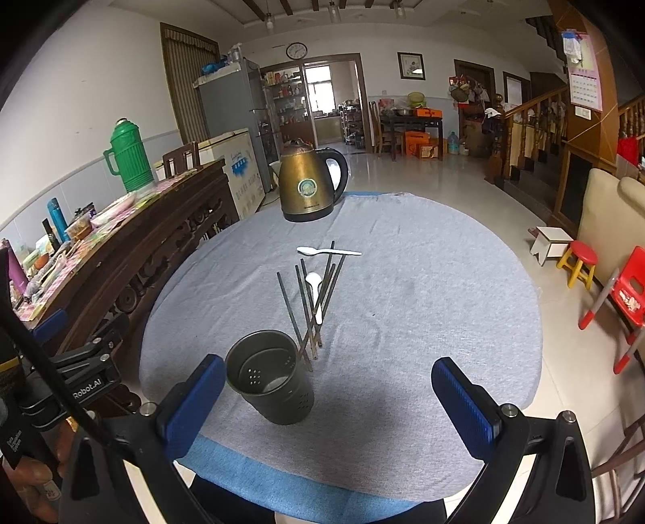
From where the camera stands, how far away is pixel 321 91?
11.545ft

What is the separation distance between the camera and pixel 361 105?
3454 millimetres

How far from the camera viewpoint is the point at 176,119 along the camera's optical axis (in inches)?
66.22

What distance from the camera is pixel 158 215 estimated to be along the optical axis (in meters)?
0.53

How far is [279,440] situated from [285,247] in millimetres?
440

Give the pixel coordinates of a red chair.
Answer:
(627, 298)

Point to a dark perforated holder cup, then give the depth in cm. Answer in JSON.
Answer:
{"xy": [271, 379], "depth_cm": 26.2}

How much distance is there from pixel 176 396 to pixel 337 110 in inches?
197.51

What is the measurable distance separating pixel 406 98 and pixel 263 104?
7.889ft

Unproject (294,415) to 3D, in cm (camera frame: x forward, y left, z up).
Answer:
(26.0, 3.8, -15.4)

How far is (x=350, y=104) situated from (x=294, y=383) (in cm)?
494.2

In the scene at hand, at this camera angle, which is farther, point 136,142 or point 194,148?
point 194,148

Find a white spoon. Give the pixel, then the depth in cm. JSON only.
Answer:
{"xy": [315, 292], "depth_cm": 44.9}

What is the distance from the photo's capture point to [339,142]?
14.222ft

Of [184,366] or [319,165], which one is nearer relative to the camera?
[184,366]

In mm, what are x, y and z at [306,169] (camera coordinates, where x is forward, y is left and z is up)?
(603, 53, 303)

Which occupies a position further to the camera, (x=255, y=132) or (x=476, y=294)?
(x=255, y=132)

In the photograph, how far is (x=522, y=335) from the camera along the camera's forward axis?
0.981ft

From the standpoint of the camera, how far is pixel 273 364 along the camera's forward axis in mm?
263

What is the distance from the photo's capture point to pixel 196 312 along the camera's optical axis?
45.3cm
